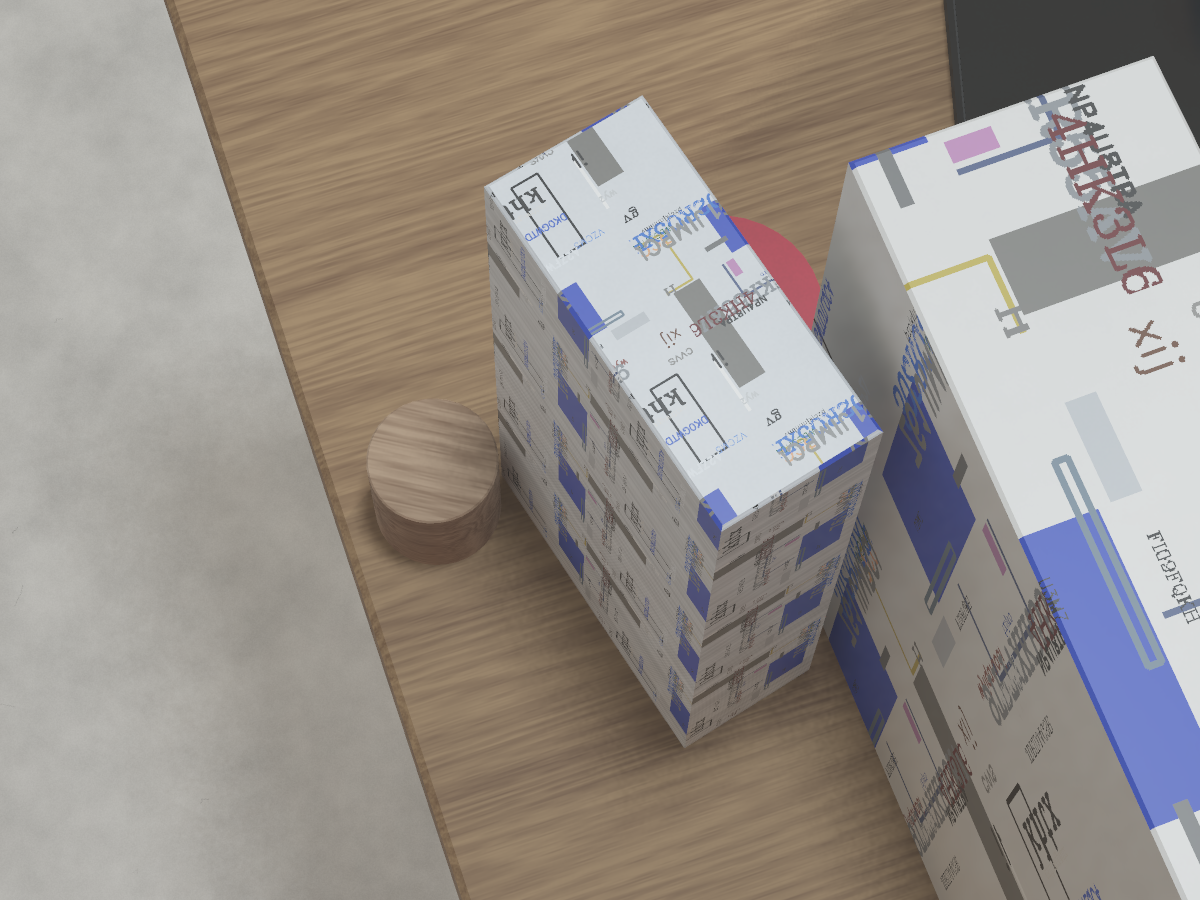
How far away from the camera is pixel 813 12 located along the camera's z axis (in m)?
0.788

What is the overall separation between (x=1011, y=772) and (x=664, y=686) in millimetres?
129

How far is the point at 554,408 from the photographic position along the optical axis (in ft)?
2.073

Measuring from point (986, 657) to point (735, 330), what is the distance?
0.271 ft

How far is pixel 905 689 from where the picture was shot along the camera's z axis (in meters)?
0.659

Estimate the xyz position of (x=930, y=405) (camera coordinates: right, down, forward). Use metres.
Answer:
(0.063, -0.008, 0.547)

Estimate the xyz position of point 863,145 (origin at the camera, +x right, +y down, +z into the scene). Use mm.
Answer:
(71, -82, 775)

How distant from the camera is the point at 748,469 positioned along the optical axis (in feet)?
1.818

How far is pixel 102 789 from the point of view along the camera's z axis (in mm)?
1571

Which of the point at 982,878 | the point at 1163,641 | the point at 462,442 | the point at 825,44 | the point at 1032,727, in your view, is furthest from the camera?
the point at 825,44

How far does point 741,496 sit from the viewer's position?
1.812 ft

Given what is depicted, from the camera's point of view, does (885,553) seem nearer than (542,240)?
No

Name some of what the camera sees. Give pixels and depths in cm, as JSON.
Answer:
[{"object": "box", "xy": [669, 418], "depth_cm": 55.7}]

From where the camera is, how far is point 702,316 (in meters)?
0.564

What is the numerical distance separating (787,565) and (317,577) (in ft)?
3.357

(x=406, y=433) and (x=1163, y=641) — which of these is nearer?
(x=1163, y=641)

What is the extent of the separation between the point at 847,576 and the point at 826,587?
2.7cm

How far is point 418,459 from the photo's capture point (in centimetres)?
70.6
